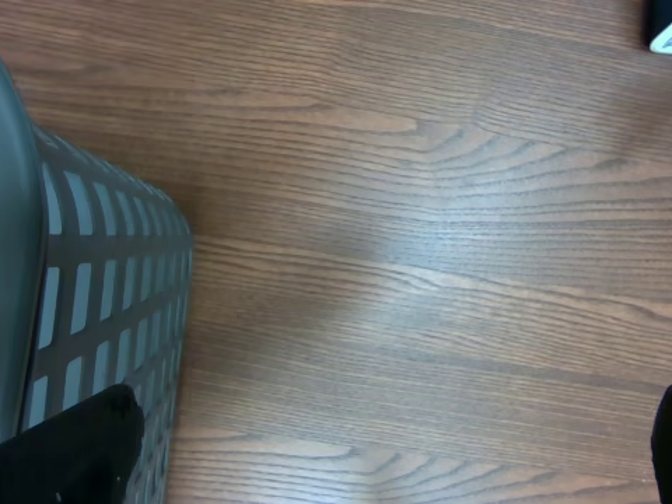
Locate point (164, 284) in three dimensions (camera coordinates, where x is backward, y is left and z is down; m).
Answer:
(-0.288, 0.104, 0.020)

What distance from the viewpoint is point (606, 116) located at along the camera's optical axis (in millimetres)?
371

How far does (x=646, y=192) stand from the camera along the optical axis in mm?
374

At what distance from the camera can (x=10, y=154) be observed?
0.11 m

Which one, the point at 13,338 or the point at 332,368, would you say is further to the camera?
the point at 332,368

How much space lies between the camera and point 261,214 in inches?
15.12

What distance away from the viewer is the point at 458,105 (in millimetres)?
375

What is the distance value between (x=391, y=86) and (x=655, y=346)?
0.33 metres

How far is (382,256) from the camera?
0.38 meters

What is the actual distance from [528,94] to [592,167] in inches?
3.30

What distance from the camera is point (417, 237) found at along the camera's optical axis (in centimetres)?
38.1

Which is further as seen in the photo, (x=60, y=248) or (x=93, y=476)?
(x=60, y=248)

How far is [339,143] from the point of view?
379 millimetres

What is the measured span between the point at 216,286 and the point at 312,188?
11.5cm

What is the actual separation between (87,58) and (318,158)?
0.663 ft

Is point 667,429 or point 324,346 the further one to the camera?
point 324,346

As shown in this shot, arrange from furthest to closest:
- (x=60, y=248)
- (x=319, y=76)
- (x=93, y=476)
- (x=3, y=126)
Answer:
1. (x=319, y=76)
2. (x=60, y=248)
3. (x=3, y=126)
4. (x=93, y=476)

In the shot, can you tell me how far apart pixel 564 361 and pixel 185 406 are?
0.33 meters

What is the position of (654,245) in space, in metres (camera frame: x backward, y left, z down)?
(-0.376, -0.280, -0.006)

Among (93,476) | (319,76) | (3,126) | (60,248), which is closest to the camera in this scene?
(93,476)

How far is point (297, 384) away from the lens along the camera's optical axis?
39.1cm

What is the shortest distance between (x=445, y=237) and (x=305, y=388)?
0.17 metres

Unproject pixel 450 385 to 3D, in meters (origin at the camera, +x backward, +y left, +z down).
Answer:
(-0.387, -0.099, 0.116)
